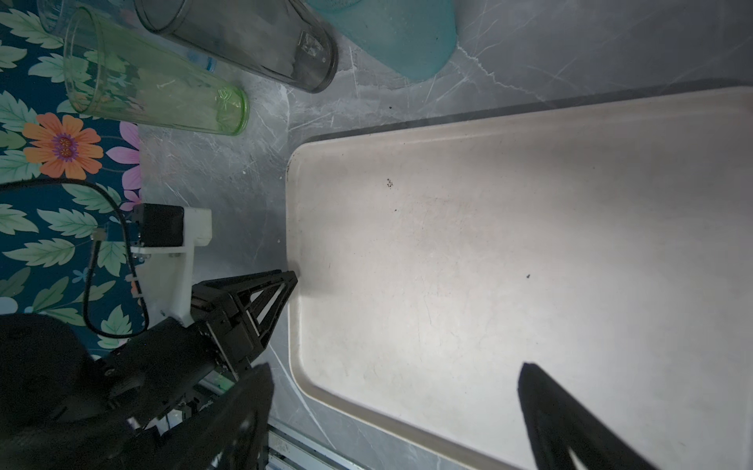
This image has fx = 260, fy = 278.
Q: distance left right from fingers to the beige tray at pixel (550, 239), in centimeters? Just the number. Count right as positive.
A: 11.9
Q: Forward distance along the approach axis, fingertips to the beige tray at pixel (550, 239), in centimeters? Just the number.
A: 11.0
